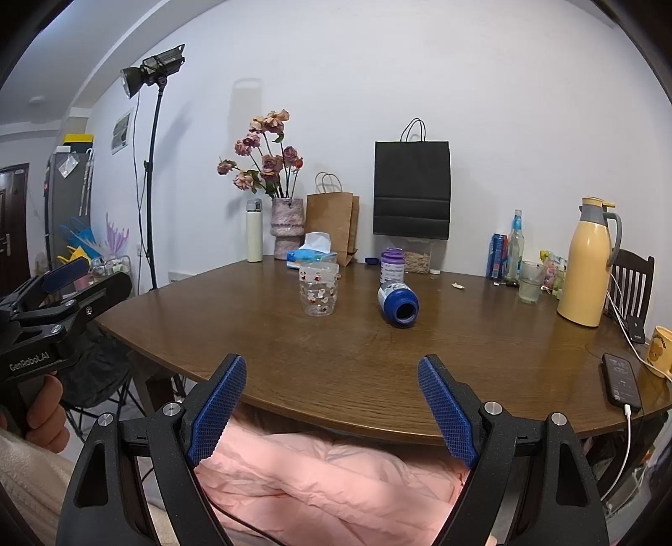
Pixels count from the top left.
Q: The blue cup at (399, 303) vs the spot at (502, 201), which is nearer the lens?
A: blue cup at (399, 303)
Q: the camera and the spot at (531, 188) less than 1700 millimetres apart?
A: yes
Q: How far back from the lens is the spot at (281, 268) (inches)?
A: 33.0
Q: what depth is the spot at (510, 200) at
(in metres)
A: 0.749
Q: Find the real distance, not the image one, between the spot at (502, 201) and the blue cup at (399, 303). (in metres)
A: 0.715
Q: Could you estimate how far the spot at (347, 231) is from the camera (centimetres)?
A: 88.3
